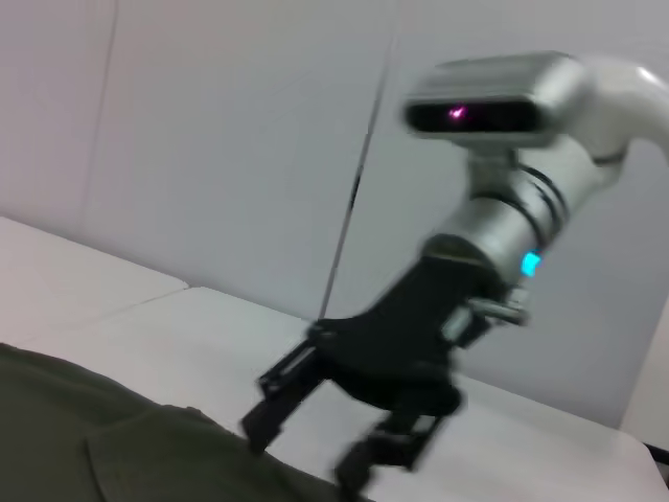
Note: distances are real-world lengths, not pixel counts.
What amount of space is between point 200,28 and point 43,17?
232 millimetres

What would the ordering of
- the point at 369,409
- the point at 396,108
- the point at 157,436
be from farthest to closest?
the point at 396,108 → the point at 369,409 → the point at 157,436

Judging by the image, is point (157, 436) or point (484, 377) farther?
point (484, 377)

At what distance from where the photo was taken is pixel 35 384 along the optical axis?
48.9 centimetres

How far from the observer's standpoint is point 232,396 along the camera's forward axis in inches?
21.82

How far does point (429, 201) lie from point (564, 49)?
219 millimetres

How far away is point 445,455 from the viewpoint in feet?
1.808

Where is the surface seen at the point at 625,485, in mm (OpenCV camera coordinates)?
(271, 210, 584)

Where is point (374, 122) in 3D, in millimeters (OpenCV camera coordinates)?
(57, -158, 766)

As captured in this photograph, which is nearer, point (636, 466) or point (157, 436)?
point (157, 436)

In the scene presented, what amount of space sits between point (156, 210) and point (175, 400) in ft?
1.317

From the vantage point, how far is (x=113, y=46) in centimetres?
84.7

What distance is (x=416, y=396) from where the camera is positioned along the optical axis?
0.319 meters

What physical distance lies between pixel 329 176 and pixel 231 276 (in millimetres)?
191

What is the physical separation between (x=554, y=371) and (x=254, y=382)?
0.368m

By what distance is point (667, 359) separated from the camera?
2.071m

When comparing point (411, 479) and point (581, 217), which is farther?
point (581, 217)

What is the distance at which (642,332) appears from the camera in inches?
28.50

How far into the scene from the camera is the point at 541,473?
1.851ft

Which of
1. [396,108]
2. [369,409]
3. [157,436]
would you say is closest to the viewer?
[157,436]

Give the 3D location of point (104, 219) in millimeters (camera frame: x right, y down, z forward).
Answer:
(-310, -49, 892)

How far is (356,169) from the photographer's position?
2.558 feet

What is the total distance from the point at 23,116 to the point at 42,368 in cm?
51.9
